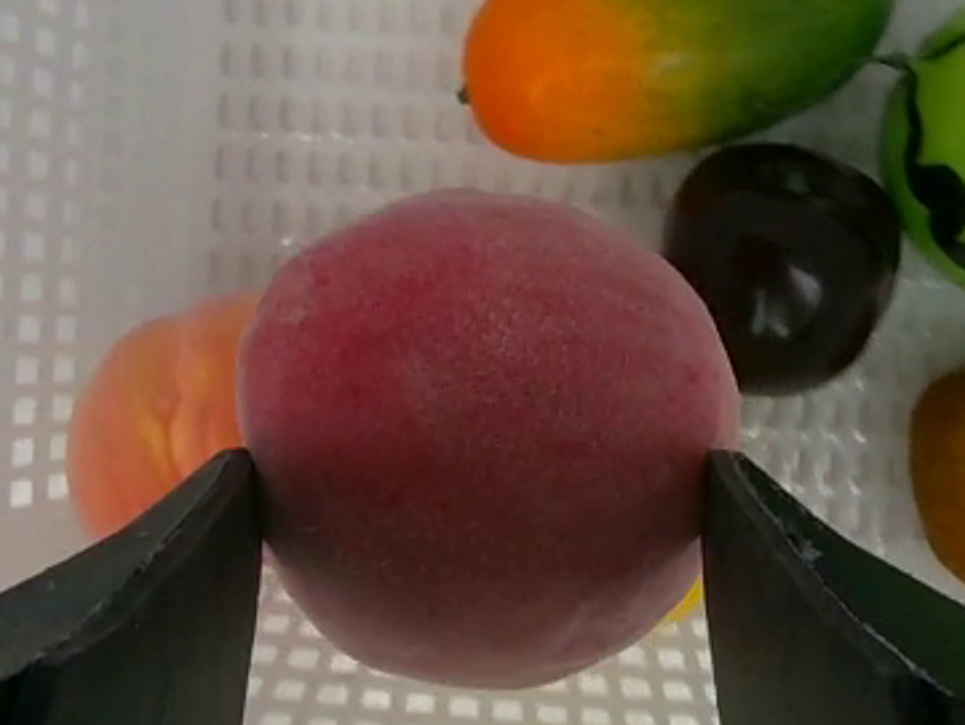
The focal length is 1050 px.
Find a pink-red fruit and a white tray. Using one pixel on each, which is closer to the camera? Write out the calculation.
Pink-red fruit: pixel (487, 434), depth ≈ 12.9 cm
White tray: pixel (60, 1), depth ≈ 25.9 cm
Comparison: 12.9 < 25.9
Closer: pink-red fruit
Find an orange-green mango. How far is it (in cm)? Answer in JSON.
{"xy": [688, 14], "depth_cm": 25.3}
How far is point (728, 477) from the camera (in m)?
0.13
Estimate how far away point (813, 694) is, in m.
0.10
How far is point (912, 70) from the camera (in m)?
0.26
